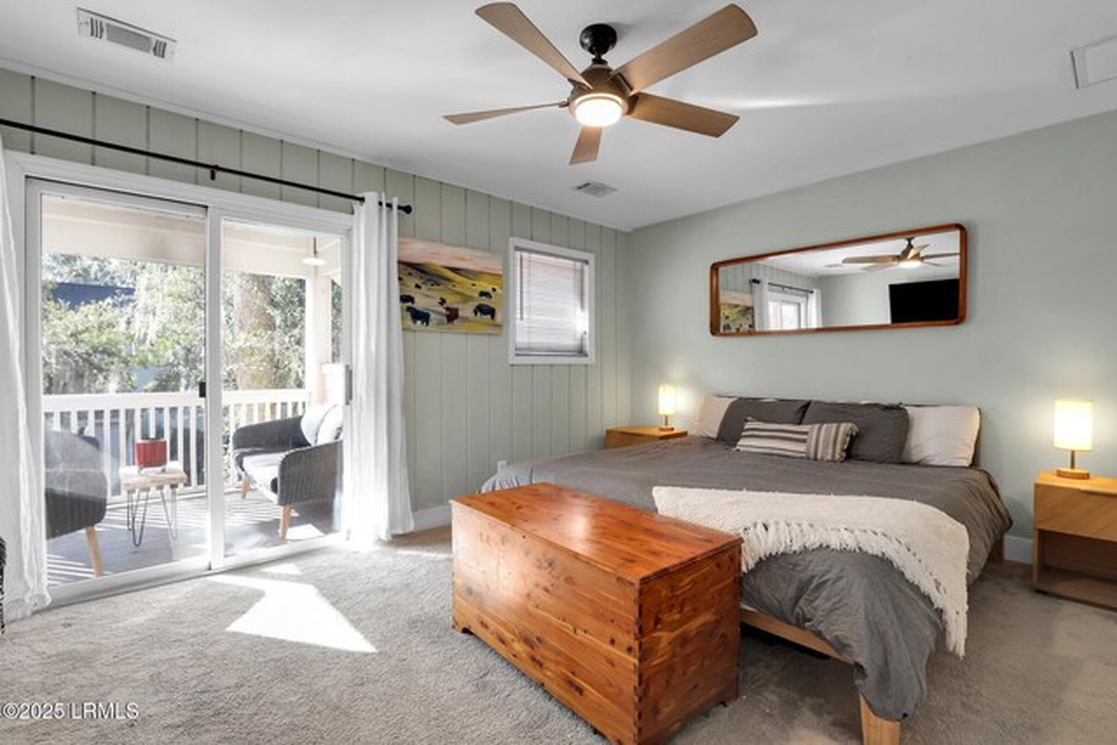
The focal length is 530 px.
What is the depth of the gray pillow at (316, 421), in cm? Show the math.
Edge pixels: (325, 404), (307, 444)
Physical span ≈ 28.2 cm
Apparent span = √((325 − 307)² + (444 − 404)²) = 44 px
Distance from the camera = focal length × physical span / apparent span = 530 × 28.2 / 44 = 339.7 cm
